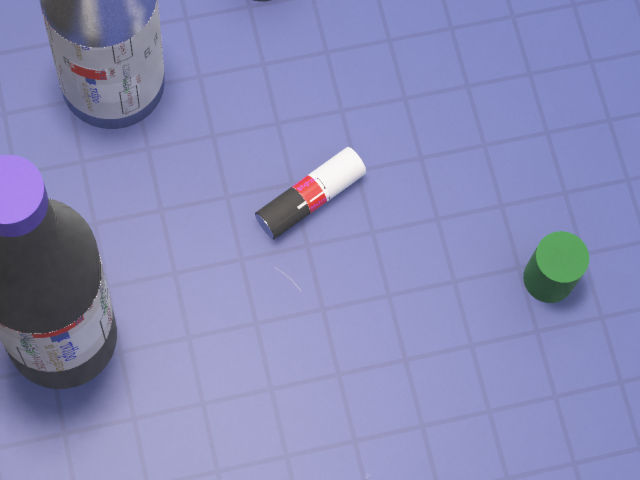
- what length is the battery
(A) 11.4 centimeters (B) 6.7 centimeters
- (B)
- width check, the battery vs 4 centimeters: is it wider
(A) No (B) Yes
- (A)
- Now find how far the bottle @ (50, 284) is from the battery @ (310, 193).
(A) 21.1 centimeters (B) 13.9 centimeters (C) 32.0 centimeters (D) 48.4 centimeters
- (A)
- How much jaw opening does the cylinder require?
(A) 2.7 centimeters (B) 1.5 centimeters
- (A)
